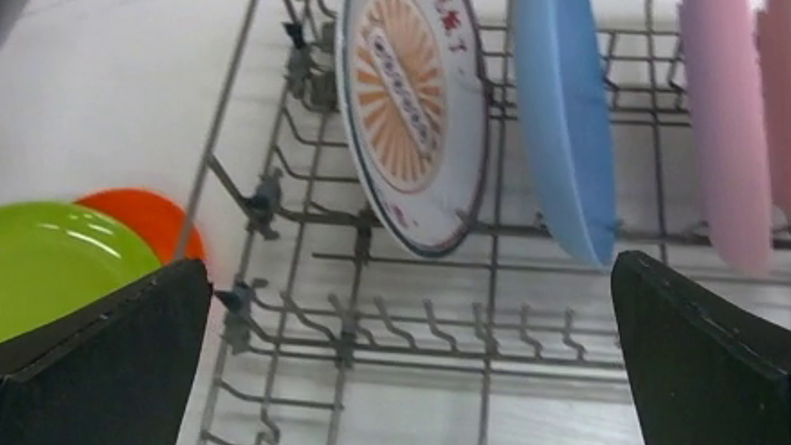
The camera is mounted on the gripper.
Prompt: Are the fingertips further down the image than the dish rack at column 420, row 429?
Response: No

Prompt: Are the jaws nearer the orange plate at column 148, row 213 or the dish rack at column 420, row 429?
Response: The dish rack

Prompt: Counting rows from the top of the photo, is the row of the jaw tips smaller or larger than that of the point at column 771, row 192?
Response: Larger

